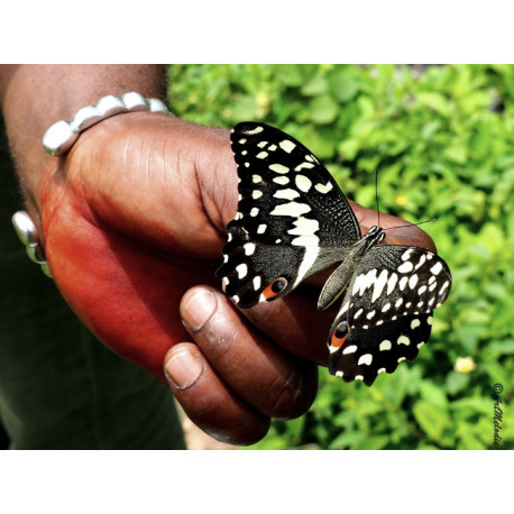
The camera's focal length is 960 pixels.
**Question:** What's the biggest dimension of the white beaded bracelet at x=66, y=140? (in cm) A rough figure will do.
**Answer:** 6 cm.

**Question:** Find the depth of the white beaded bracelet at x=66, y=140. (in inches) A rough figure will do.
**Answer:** 13 in.

